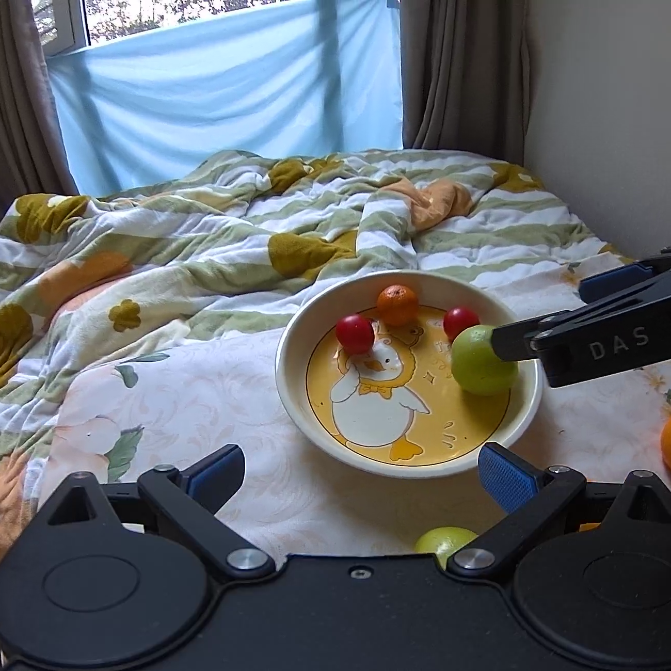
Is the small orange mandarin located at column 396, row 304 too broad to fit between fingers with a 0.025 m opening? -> Yes
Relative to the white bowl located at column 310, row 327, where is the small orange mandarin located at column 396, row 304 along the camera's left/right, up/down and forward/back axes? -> Right: 0.070 m, up: 0.019 m, forward: 0.003 m
